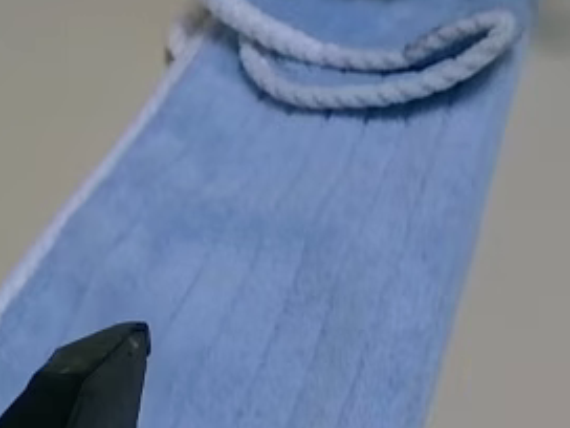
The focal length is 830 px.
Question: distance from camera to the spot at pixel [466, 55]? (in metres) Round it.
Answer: 0.25 m.

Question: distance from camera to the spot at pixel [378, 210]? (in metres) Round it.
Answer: 0.22 m.

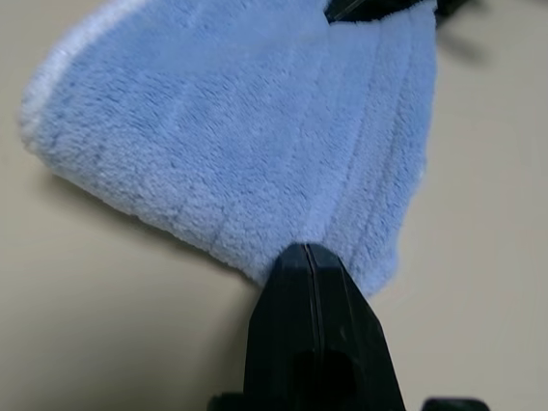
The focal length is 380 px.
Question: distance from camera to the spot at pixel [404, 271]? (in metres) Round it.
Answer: 0.13 m.

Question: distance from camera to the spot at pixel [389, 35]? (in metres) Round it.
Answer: 0.18 m.

